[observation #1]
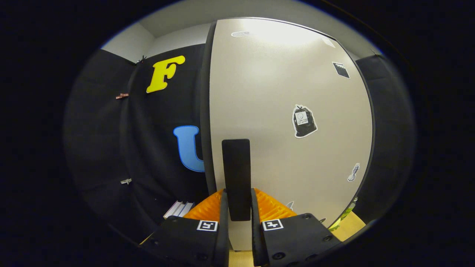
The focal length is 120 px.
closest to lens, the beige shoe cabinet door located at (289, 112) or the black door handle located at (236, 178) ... the black door handle
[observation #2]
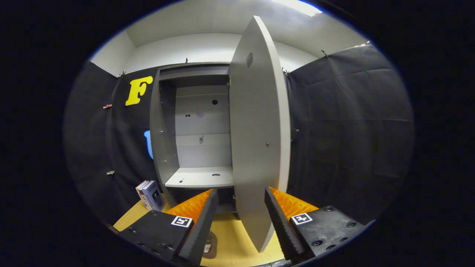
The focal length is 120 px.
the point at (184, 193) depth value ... 63.2 cm
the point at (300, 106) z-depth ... 98.8 cm
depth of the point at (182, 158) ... 67.9 cm
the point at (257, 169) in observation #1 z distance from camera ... 16.1 cm
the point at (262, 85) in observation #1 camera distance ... 15.0 cm
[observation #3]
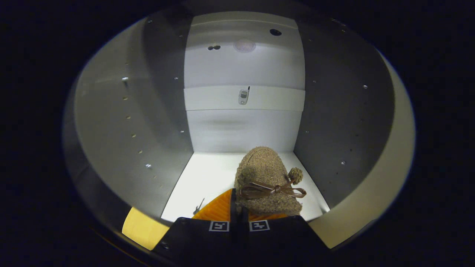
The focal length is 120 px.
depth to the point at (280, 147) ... 37.3 cm
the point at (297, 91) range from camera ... 28.3 cm
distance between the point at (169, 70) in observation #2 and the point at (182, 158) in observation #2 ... 57.2 cm
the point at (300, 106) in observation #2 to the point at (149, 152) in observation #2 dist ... 132.9 cm
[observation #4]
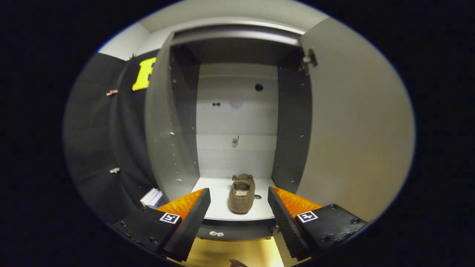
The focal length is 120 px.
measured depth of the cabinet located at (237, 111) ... 47.1 cm
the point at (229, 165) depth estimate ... 51.3 cm
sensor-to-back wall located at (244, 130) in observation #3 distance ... 34.5 cm
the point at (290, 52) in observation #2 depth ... 109.5 cm
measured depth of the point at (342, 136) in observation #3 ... 16.0 cm
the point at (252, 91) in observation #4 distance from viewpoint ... 45.6 cm
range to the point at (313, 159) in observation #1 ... 16.2 cm
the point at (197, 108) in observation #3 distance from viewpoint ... 31.2 cm
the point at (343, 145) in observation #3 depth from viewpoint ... 15.7 cm
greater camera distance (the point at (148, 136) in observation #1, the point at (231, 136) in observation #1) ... the point at (148, 136) in observation #1
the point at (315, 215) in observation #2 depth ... 6.2 cm
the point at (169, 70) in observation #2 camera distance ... 41.1 cm
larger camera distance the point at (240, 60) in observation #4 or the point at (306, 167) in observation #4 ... the point at (240, 60) in observation #4
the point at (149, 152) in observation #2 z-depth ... 70.8 cm
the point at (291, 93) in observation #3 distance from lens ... 28.8 cm
